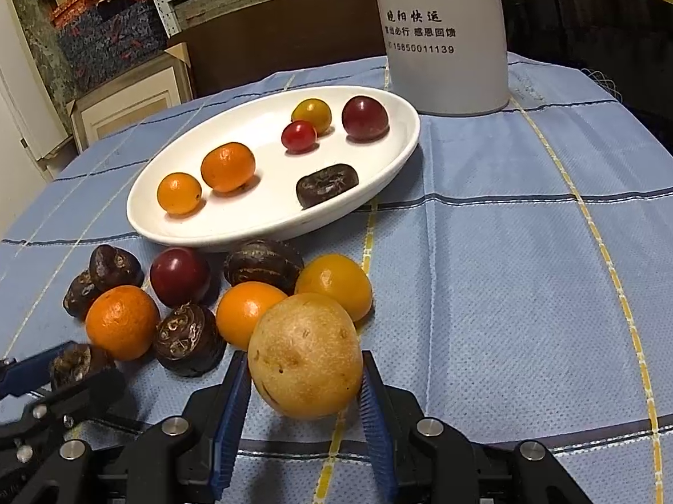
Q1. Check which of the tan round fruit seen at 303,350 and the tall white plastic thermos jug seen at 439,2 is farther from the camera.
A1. The tall white plastic thermos jug is the farther one.

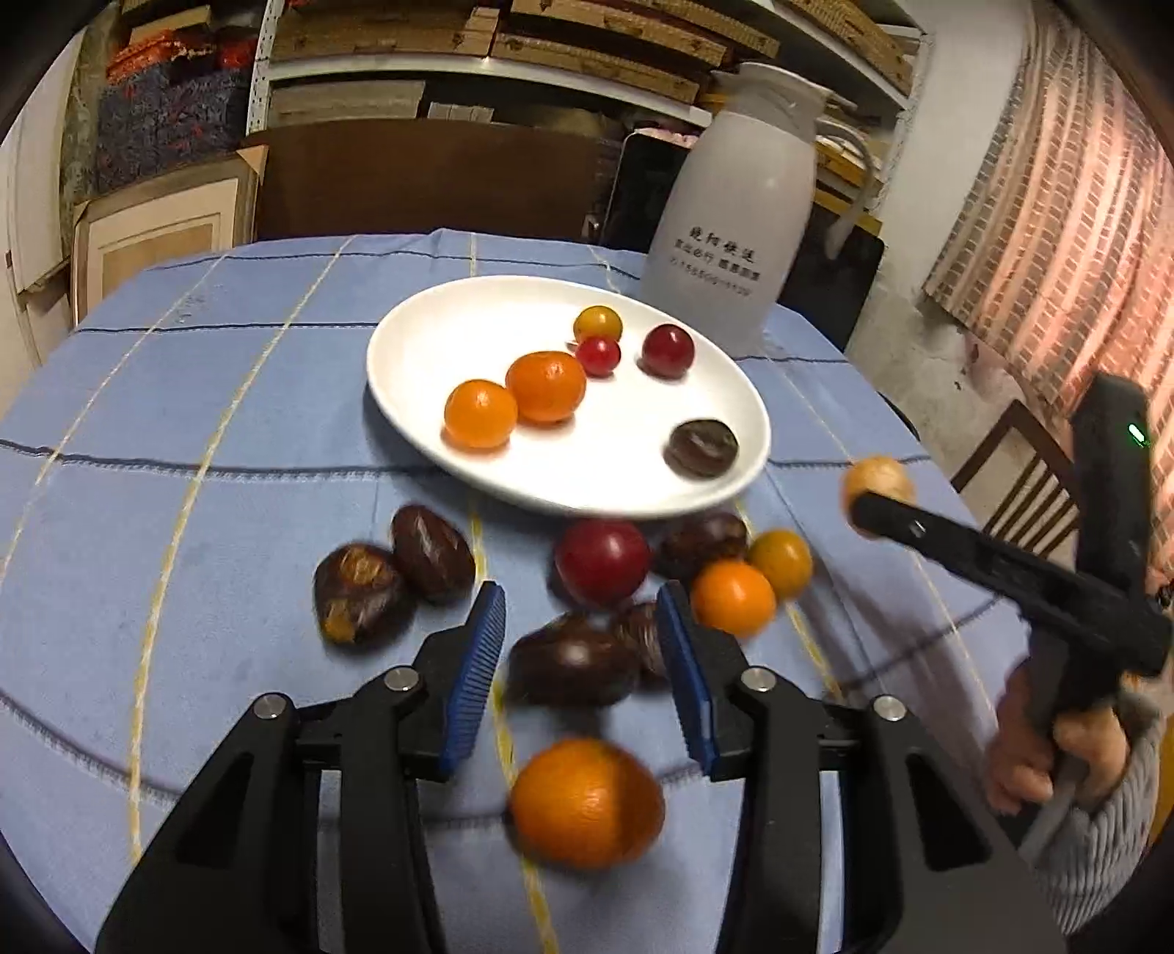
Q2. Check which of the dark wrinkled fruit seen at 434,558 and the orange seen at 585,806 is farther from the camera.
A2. The dark wrinkled fruit is the farther one.

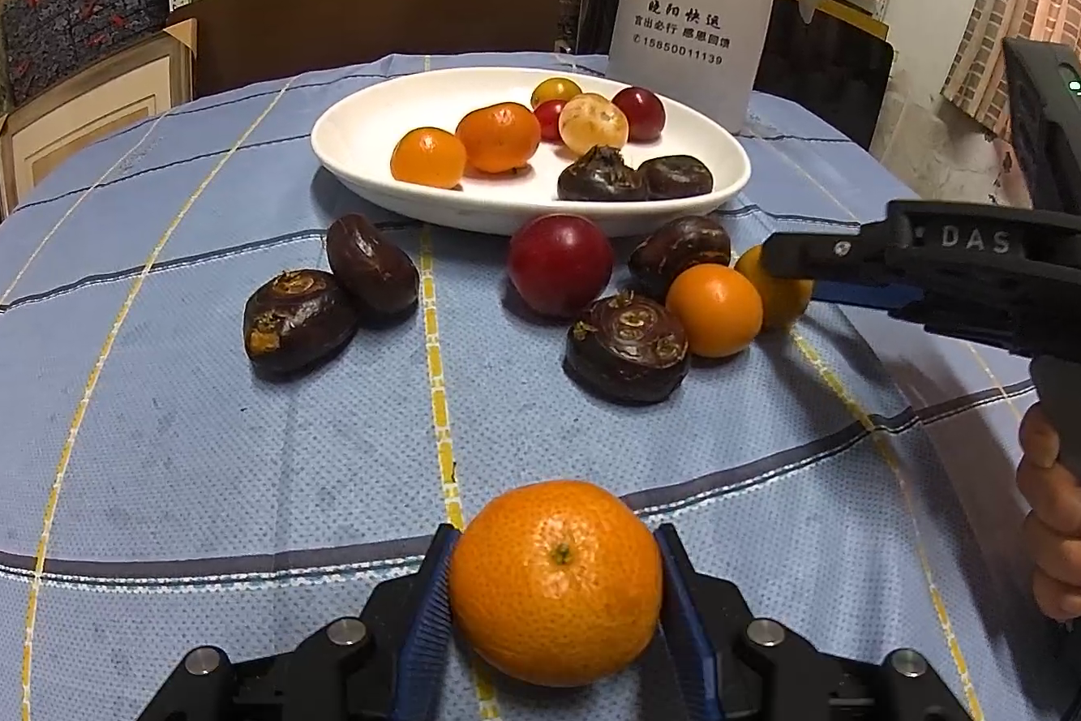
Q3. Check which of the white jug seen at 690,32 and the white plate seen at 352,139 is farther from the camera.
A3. The white jug is the farther one.

